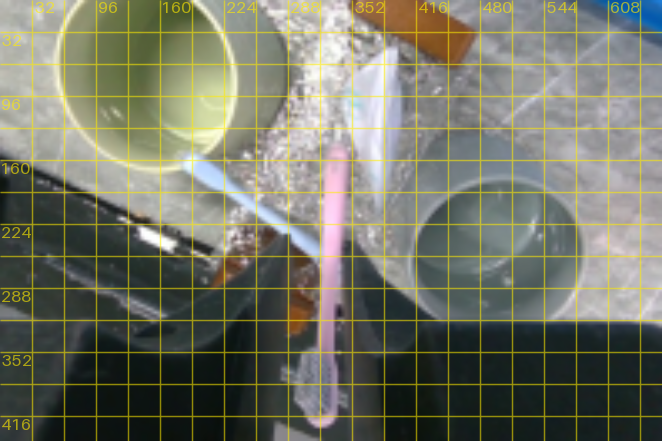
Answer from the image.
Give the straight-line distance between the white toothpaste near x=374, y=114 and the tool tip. 4.7 cm
